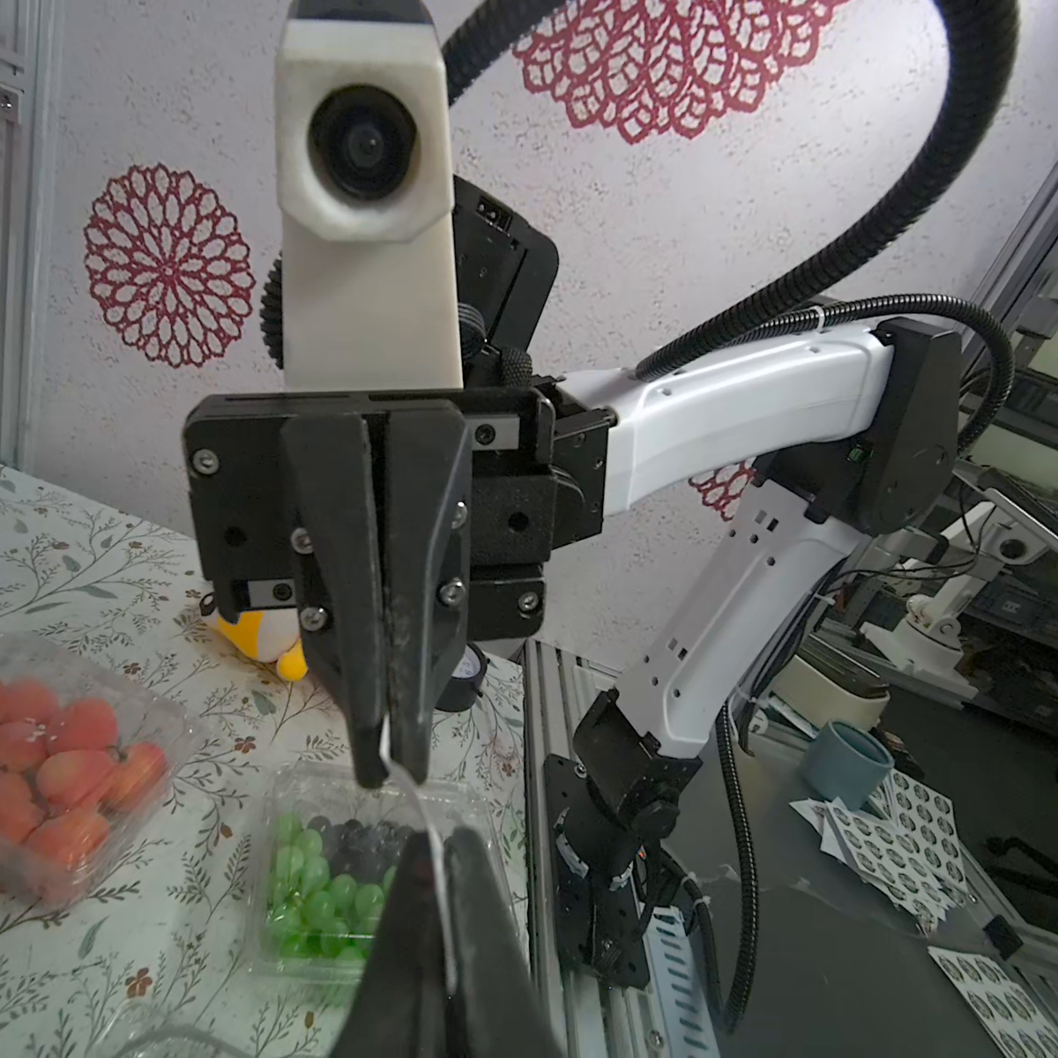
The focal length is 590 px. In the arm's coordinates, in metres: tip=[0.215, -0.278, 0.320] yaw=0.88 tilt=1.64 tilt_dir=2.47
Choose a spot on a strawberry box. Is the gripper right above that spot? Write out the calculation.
Strawberry box: pixel (17, 770)
Spot straight below the gripper: below the image
Offset right in the image: about -0.194 m
Offset up in the image: about 0.206 m
Image right, in the arm's axes = (cos(yaw), sin(yaw)) = (cos(0.88), sin(0.88)) = (0.637, 0.771)
Image up, in the arm's axes = (-sin(yaw), cos(yaw)) = (-0.771, 0.637)
Move = offset right * image right + offset up * image up = -0.194 * (0.637, 0.771) + 0.206 * (-0.771, 0.637) = (-0.282, -0.018) m
New position = tip + move = (0.215, -0.278) + (-0.282, -0.018) = (-0.067, -0.296) m
Distance to move = sqrt((-0.282)^2 + (-0.018)^2) = 0.283 m
Lined up (within 0.02 m)? 0.283 >= 0.02, so no
